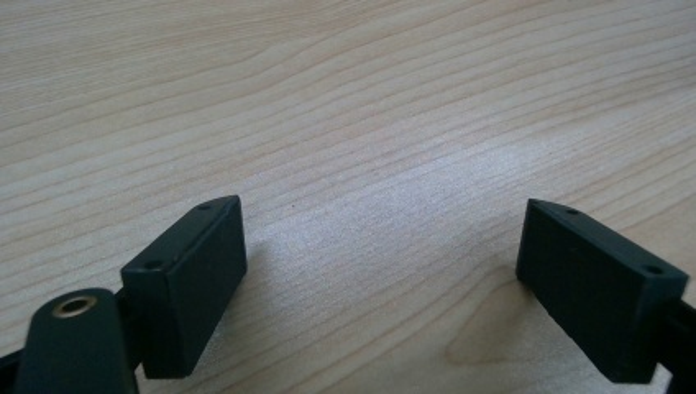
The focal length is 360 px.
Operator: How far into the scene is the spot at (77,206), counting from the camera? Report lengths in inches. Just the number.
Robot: 4.5
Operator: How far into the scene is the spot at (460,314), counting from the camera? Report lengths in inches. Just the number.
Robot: 4.0
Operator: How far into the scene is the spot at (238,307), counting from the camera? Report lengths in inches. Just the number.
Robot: 4.0
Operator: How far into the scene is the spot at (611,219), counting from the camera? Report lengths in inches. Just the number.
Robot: 4.6
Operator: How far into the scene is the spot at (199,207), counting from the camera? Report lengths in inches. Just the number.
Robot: 3.3
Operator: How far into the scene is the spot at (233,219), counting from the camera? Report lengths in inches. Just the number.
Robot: 3.3
